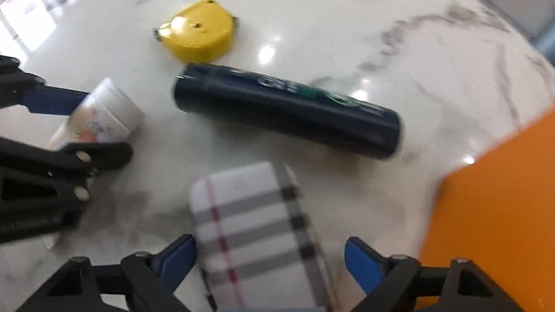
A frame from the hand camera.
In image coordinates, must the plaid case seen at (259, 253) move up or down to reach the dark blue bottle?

up

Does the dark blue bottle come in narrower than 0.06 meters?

yes

